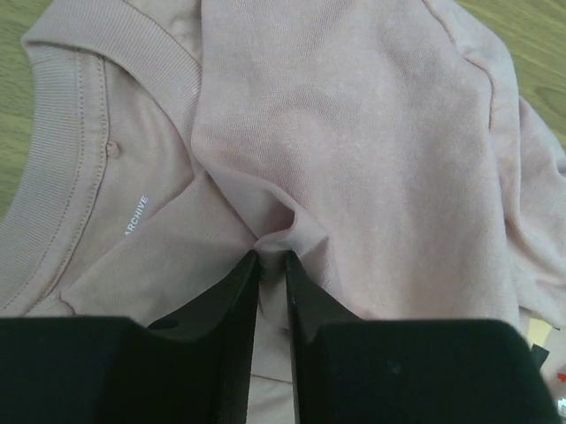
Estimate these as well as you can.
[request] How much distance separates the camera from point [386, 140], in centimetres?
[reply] 15.6 centimetres
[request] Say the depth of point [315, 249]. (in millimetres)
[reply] 153 millimetres
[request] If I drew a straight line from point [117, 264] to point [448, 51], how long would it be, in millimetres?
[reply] 163 millimetres
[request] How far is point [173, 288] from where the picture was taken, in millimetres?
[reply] 142 millimetres
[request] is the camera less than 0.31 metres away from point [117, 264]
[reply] yes
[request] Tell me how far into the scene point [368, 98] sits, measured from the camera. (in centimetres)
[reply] 15.0 centimetres
